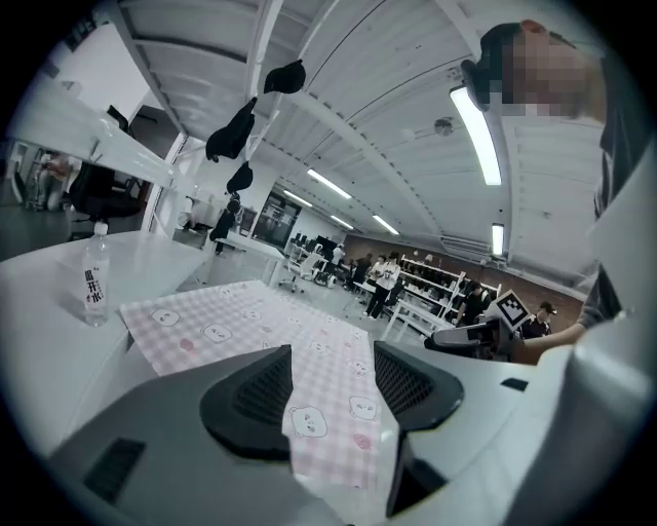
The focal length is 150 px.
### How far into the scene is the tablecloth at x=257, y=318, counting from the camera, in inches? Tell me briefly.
The distance from the camera to the tablecloth at x=257, y=318 is 20.8 inches.

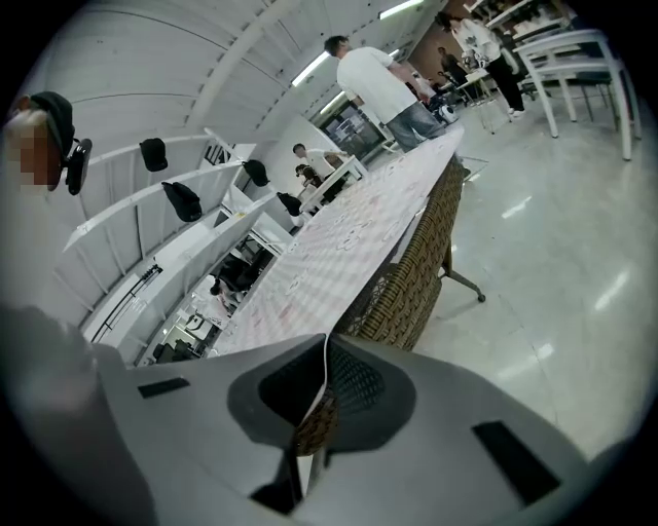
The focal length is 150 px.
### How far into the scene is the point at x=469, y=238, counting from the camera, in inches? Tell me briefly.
The distance from the camera to the point at x=469, y=238 is 28.2 inches.

